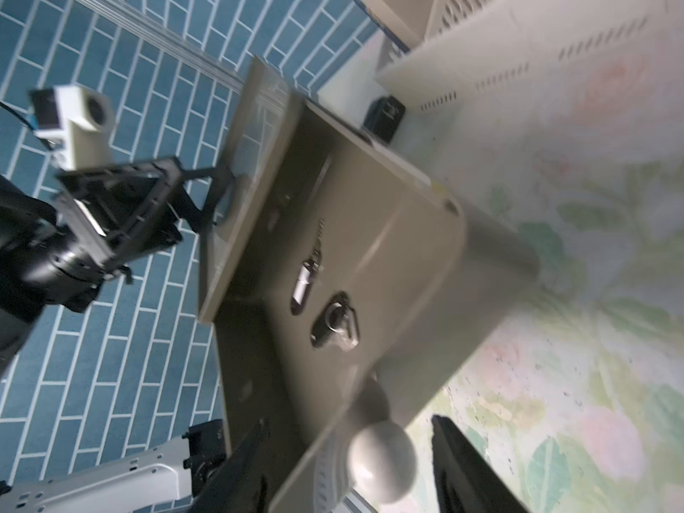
The distance between the lens and the point at <51, 30> is 588 mm.
From where the picture was taken, the point at <314, 51> is about 679 mm away.
The point at <620, 491> sits 176 mm from the camera.
In this photo, of the point at <639, 279> and the point at <409, 48>, the more distant one is the point at <409, 48>.
